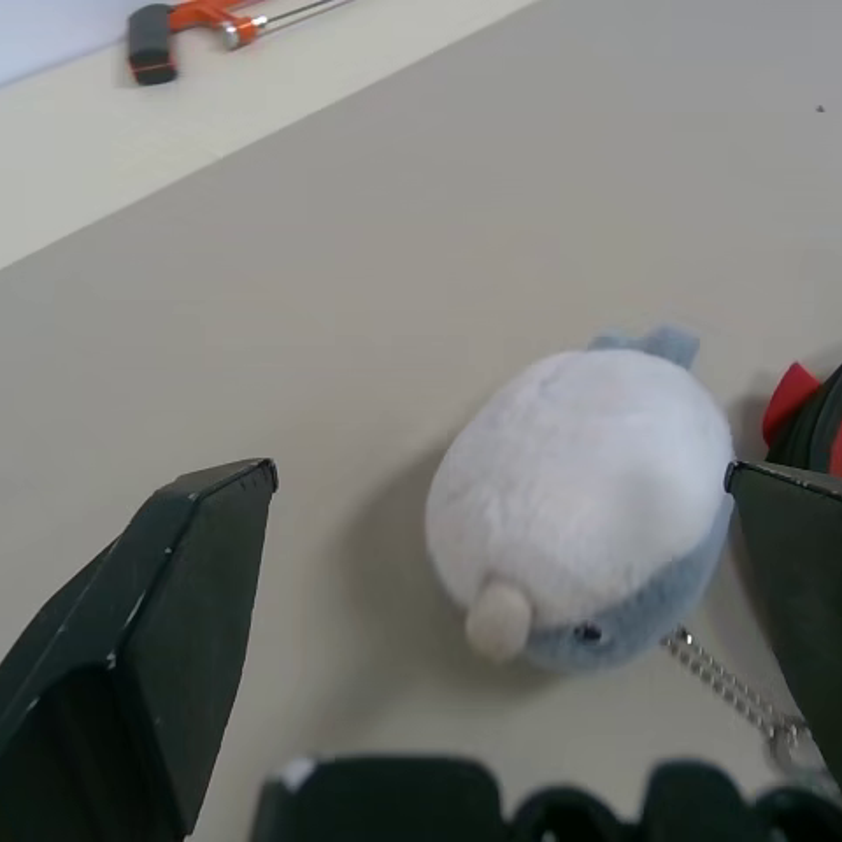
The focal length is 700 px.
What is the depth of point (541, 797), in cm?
6.2
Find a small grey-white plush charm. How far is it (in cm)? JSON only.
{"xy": [581, 507], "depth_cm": 13.5}
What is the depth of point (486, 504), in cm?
14.3
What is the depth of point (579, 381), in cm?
15.4
